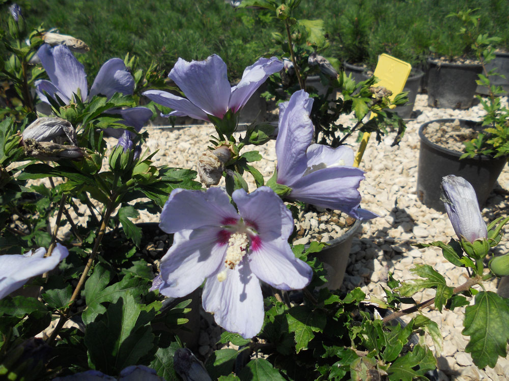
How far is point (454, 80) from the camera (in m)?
1.544
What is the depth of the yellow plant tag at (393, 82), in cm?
82.1
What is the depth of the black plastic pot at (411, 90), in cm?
151.4
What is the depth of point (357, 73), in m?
1.674
